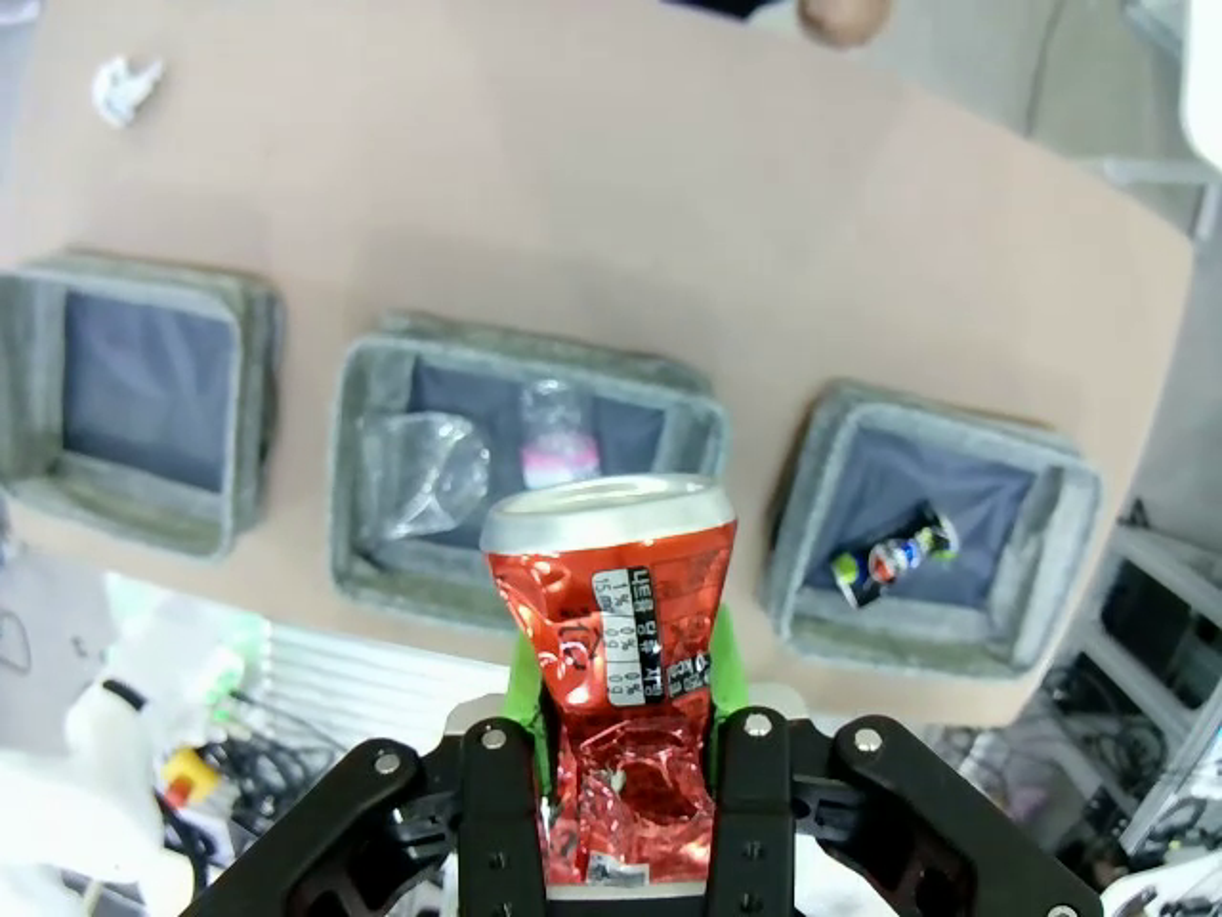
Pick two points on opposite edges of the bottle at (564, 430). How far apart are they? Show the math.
Real span ≈ 5.1 cm
Edges: (524, 436), (590, 427)
Span in the image = √((590 − 524)² + (436 − 427)²) = 67 px
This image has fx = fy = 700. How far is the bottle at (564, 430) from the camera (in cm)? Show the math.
Distance from the camera = focal length × real span / span in the image = 700 × 5.1 / 67 = 53.3 cm
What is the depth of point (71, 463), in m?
0.549
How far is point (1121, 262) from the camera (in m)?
0.527
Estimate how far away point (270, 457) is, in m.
0.568
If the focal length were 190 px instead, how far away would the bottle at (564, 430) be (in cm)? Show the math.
Distance from the camera = focal length × real span / span in the image = 190 × 5.1 / 67 = 14.5 cm
